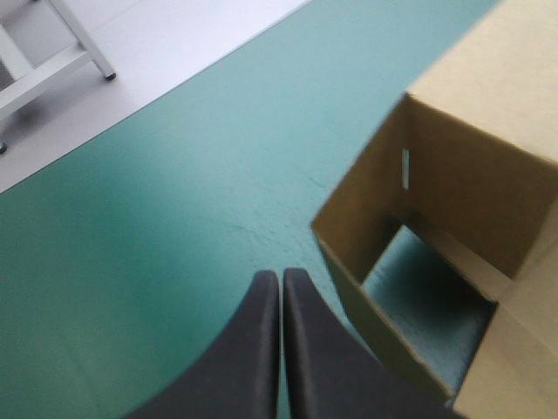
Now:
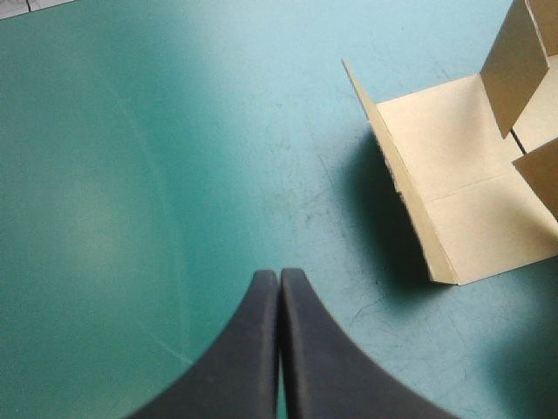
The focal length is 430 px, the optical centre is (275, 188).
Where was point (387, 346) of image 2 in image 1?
out of view
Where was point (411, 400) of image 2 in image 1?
on the gripper
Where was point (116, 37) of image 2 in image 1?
[19, 234]
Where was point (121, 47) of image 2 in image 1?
[25, 243]
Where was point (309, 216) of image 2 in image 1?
hidden
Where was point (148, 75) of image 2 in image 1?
[55, 263]
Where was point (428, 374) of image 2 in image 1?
out of view
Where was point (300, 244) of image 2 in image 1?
hidden
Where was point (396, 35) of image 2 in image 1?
[268, 155]
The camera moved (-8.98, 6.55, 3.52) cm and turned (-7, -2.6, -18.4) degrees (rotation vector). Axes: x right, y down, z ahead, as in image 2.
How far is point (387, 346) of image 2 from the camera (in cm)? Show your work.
In image 1: out of view, so can't triangulate
Depth ≈ 32.4 cm
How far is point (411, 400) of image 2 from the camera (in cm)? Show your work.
In image 1: it moves with the camera, so can't triangulate
Depth ≈ 6.2 cm
